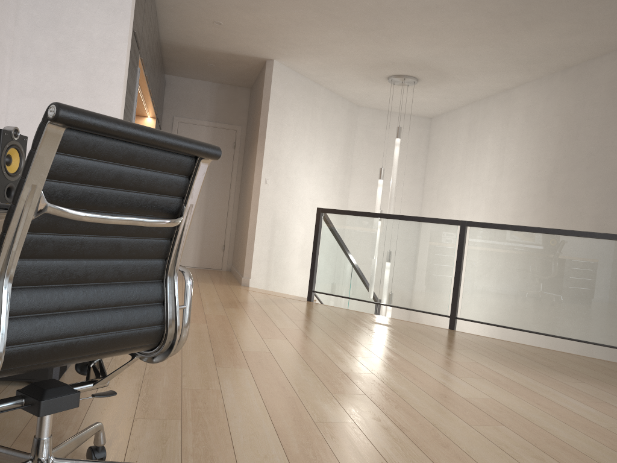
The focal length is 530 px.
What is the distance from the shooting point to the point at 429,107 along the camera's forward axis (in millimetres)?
7780

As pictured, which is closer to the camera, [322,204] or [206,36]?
[206,36]

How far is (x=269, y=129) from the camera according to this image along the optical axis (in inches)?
250

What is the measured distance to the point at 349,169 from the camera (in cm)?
818

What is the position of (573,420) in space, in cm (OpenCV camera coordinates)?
(130, 93, 262)

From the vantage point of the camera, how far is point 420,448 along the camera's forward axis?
6.78 ft

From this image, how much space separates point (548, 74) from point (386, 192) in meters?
3.14

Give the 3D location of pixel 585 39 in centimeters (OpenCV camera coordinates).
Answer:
(245, -169, 471)

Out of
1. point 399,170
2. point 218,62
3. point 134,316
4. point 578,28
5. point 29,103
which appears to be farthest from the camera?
point 399,170

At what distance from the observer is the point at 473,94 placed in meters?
6.88

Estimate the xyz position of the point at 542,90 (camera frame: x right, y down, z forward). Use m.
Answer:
(2.57, -1.55, 5.86)

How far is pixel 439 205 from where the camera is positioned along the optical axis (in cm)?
794

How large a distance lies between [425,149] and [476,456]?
22.7ft

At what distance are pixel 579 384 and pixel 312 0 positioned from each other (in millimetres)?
3557

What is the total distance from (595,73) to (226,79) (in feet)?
15.0

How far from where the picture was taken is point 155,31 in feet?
16.1

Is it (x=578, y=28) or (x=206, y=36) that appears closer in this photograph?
(x=578, y=28)

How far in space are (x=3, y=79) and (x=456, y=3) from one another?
331cm

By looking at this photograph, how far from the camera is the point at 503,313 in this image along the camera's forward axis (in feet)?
15.3

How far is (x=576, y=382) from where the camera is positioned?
11.2 ft

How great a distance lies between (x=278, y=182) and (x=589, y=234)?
356cm

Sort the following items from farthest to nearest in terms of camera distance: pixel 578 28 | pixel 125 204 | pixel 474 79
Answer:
pixel 474 79
pixel 578 28
pixel 125 204

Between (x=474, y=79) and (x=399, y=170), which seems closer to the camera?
(x=474, y=79)
